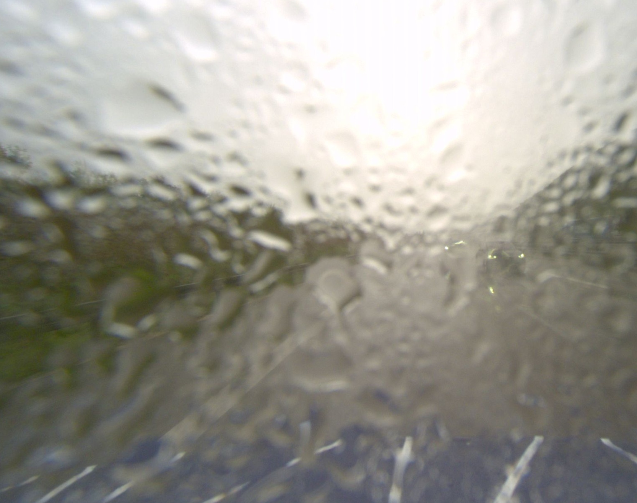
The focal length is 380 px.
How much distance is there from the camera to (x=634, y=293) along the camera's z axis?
886 centimetres

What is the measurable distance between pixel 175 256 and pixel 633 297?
17131 millimetres

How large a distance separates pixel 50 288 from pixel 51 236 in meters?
3.50

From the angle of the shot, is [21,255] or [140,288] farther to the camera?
[140,288]

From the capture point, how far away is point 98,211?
63.4ft

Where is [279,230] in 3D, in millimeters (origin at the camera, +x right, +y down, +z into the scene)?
(-2947, -1910, 37094)

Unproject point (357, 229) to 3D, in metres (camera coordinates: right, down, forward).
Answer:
(8.90, -4.47, 77.61)

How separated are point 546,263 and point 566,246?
783 inches

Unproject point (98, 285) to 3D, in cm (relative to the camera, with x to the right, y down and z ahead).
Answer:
(-606, 97, 1306)

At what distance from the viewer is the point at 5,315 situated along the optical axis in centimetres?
1013

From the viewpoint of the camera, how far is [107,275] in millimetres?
13781

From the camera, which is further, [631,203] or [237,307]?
[631,203]

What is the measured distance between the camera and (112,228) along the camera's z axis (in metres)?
18.0

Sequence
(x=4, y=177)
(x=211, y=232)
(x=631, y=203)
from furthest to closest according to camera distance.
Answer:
(x=631, y=203), (x=211, y=232), (x=4, y=177)

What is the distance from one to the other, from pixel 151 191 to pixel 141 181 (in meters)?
1.18

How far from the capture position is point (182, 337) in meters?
8.09

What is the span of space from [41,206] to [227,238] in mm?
9809

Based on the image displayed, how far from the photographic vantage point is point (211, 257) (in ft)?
67.5

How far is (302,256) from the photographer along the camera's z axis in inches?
1248

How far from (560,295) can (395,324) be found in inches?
212

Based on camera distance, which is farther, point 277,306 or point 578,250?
point 578,250

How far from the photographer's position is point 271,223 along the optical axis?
38461 mm

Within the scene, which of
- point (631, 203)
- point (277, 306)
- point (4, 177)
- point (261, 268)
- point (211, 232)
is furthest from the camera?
point (631, 203)
